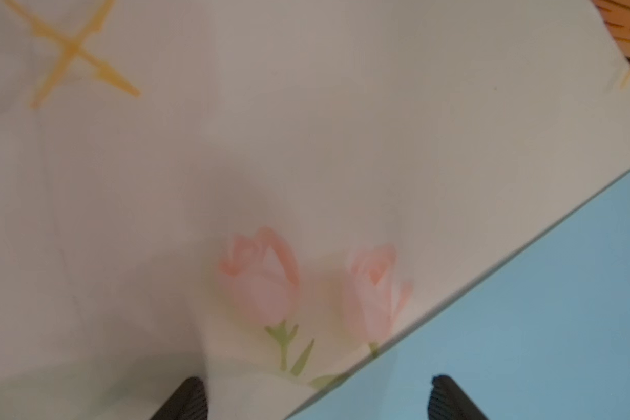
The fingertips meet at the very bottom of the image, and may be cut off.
end effector approach distance the sheet at (x=559, y=356) - 3.9 cm
the sheet at (x=559, y=356) lateral offset from jaws - Right 9.9 cm
